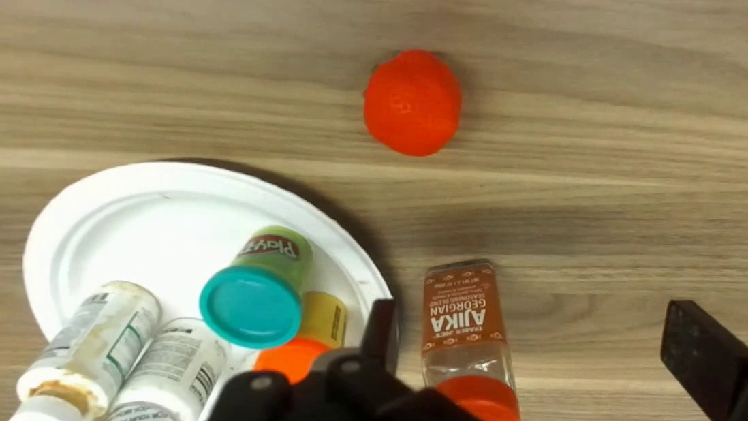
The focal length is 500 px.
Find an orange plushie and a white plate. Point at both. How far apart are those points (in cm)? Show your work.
Orange plushie: at (413, 89), depth ≈ 20.8 cm
White plate: at (150, 223), depth ≈ 28.5 cm
Offset in the image plane ≈ 16.2 cm
Depth offset = 28.5 - 20.8 = 7.7 cm
Straight-line distance = √(offset in the image plane² + depth offset²) = √(16.2² + 7.7²) = 17.9 cm
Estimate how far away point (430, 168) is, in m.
0.270
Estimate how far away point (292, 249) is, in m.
0.274
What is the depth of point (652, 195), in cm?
27.9
